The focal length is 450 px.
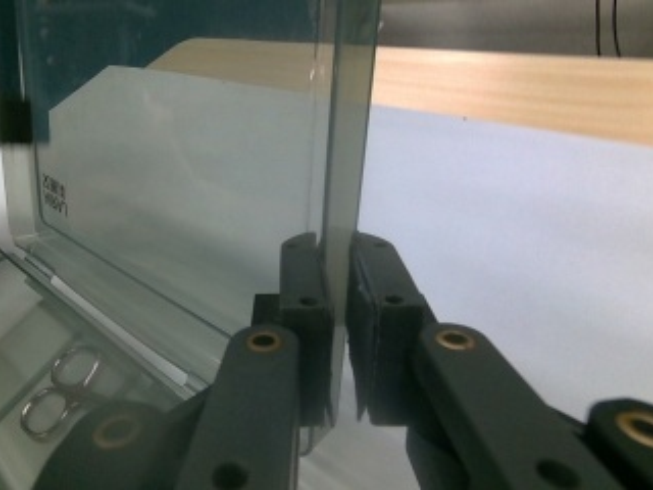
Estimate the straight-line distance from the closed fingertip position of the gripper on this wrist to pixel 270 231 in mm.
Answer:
25

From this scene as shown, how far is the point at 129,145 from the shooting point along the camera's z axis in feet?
0.555

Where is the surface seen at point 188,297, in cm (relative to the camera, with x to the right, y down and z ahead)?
(-4.9, 1.8, 15.3)

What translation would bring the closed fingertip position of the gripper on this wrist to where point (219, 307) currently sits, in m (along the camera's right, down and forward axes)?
(-0.035, 0.014, 0.028)

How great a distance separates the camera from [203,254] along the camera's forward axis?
0.150 m

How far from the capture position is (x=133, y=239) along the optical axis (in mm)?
174

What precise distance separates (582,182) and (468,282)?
70 millimetres

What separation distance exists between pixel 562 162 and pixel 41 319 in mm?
266

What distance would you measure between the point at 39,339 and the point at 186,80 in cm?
15.6

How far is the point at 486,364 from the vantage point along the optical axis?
65 mm

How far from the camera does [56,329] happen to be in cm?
21.2

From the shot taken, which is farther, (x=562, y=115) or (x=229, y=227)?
(x=562, y=115)

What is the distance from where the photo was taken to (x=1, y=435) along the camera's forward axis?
0.181m

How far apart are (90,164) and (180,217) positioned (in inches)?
2.37

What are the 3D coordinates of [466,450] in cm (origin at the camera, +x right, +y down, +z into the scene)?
(1.6, 2.4, 5.3)

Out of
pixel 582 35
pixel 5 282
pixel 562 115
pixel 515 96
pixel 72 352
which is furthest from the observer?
pixel 582 35

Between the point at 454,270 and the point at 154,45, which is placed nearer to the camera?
the point at 154,45

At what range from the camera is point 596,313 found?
0.515 ft

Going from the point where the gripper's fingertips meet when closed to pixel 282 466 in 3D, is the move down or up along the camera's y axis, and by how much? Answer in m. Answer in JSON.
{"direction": "down", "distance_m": 0.016}

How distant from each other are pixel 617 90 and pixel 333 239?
24.8 cm

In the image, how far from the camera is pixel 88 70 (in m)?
0.177

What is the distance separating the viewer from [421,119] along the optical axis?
0.253 metres

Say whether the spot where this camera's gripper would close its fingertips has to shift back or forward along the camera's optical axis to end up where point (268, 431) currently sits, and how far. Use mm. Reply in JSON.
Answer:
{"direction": "back", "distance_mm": 63}

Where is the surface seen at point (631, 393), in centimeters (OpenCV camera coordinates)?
(9.1, 4.4, 13.9)

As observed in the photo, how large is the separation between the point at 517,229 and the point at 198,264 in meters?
0.128

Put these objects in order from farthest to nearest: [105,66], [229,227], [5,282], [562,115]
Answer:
[562,115], [5,282], [105,66], [229,227]

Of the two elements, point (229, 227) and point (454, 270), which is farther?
point (454, 270)
